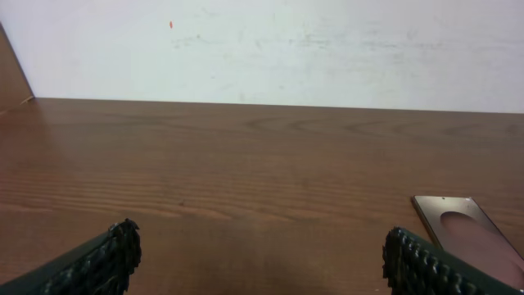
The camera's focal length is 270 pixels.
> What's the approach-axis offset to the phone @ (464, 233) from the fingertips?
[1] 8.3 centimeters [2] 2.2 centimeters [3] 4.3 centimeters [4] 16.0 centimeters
[4] 16.0 centimeters
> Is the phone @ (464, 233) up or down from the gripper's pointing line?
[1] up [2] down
[2] down
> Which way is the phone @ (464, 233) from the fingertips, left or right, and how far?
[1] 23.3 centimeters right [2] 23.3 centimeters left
[1] 23.3 centimeters right
